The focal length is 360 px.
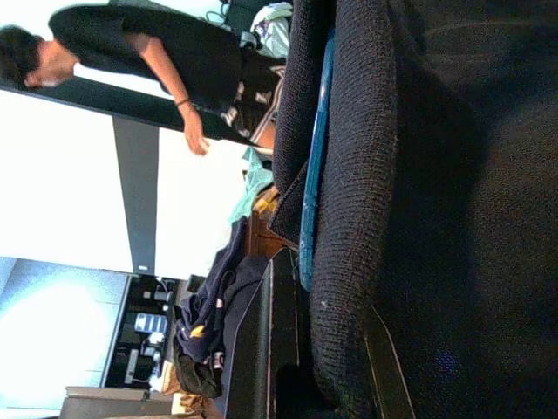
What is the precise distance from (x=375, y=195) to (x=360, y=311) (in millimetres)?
20

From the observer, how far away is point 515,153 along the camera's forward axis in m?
0.110

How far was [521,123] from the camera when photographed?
0.374 ft

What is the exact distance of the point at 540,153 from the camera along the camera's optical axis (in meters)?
0.107

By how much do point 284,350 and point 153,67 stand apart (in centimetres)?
120.8

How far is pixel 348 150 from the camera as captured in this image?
0.221 feet

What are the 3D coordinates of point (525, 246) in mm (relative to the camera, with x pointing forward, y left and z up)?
(100, -68, -10)

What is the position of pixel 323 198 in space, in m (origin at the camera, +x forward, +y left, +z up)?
(0.073, -0.008, 0.002)

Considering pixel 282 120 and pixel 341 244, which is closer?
pixel 341 244

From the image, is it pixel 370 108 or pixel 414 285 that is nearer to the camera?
pixel 370 108

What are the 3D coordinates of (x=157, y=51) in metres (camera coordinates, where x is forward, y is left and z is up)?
(1.082, 0.382, 0.483)

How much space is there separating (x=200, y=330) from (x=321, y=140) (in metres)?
0.699

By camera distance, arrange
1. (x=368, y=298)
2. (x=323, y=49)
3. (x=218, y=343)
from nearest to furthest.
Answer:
(x=368, y=298) < (x=323, y=49) < (x=218, y=343)

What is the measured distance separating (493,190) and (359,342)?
73mm

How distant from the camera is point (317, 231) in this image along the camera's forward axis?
0.243ft

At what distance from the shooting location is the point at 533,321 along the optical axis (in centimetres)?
9.6

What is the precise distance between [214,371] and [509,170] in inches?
27.74

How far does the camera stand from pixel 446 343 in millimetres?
92

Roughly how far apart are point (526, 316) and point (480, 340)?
15mm

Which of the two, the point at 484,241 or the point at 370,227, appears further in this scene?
the point at 484,241

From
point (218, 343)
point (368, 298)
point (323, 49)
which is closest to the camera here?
point (368, 298)

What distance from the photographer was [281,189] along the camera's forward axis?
0.384 feet

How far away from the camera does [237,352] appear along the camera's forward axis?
0.218 feet
